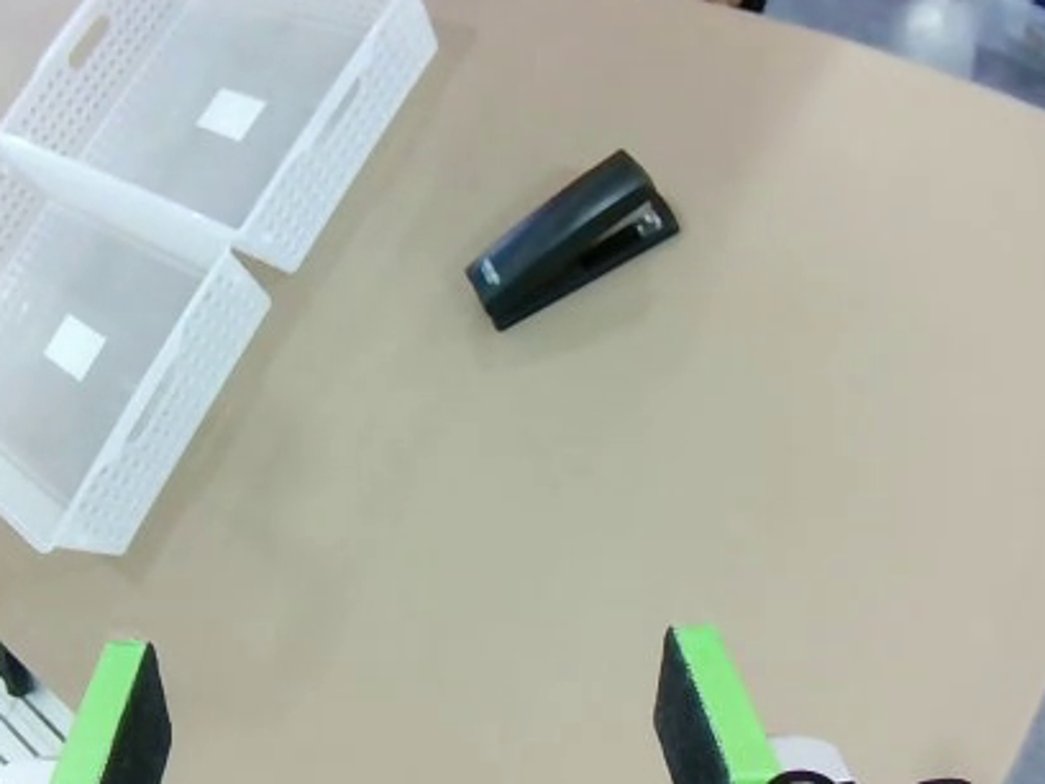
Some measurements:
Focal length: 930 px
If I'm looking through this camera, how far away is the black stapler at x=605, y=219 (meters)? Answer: 0.474 m
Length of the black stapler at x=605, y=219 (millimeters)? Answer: 110 mm
